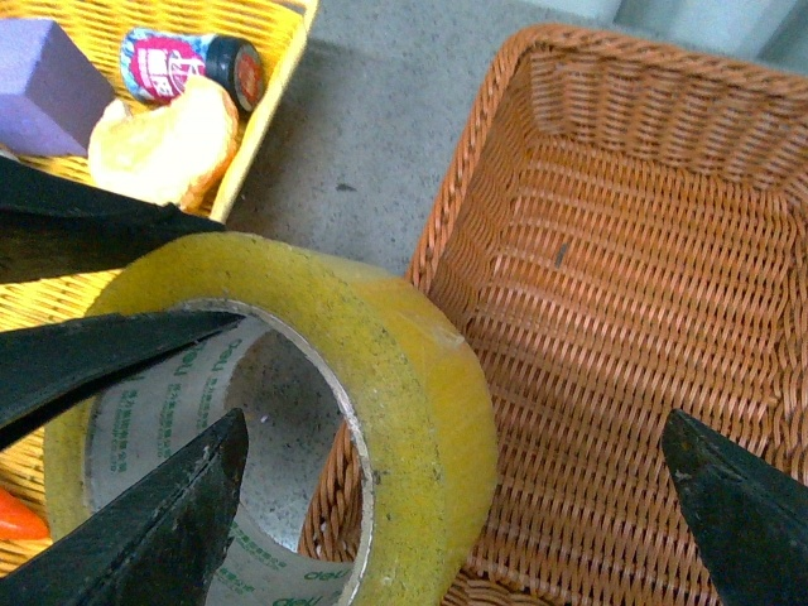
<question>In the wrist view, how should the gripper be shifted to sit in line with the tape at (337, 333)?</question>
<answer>2.2 centimeters to the left and 1.4 centimeters up</answer>
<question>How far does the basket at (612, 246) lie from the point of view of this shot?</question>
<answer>30.4 centimeters</answer>
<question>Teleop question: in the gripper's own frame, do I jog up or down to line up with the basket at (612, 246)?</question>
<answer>down</answer>
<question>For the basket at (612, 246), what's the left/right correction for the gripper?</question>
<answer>11.8 centimeters to the right</answer>
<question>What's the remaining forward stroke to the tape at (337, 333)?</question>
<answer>1.1 centimeters</answer>
